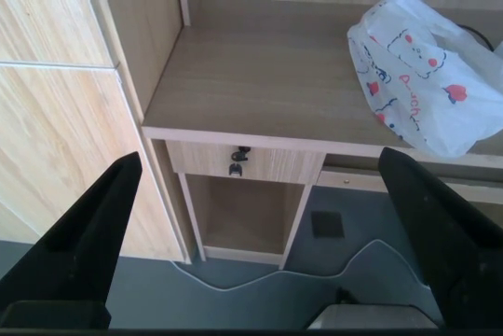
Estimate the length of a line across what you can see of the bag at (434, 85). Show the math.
True size ≈ 22.4 cm
Edge pixels: (357, 24), (495, 133)
Size in the image = √((495 - 357)² + (133 - 24)²) = 176 px
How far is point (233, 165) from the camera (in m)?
0.491
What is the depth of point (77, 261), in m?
0.080
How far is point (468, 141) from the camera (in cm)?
37.9
